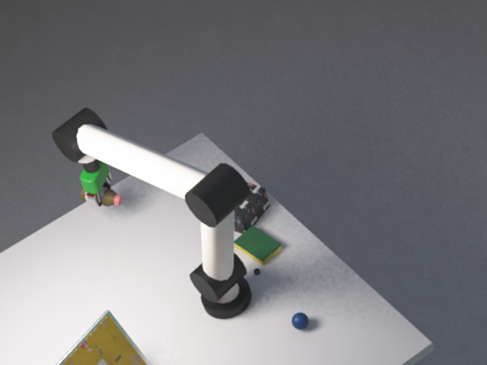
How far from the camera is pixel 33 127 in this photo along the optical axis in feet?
14.705

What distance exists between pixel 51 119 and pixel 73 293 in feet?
6.604

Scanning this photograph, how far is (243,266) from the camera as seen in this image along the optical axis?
239.9 centimetres

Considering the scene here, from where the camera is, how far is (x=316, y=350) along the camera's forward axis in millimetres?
2317

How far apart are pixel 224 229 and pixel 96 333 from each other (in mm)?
409

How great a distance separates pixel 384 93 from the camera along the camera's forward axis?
161.52 inches

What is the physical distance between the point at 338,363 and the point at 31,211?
6.993 feet

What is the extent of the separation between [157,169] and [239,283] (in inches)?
17.43

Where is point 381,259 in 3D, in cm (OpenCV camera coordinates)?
(49.6, 27.7, 345.9)

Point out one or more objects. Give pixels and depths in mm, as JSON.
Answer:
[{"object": "ball", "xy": [300, 321], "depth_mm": 2341}]

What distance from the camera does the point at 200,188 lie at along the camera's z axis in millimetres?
2061

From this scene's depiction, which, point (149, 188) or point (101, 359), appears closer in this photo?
point (101, 359)

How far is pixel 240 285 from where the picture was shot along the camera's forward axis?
246.8cm

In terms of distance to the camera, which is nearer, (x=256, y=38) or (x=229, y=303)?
(x=229, y=303)

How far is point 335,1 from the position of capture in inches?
183.97

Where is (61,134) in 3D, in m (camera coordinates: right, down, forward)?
(-0.456, -0.119, 2.409)

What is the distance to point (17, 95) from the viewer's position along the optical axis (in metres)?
4.696

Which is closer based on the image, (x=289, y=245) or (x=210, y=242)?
(x=210, y=242)
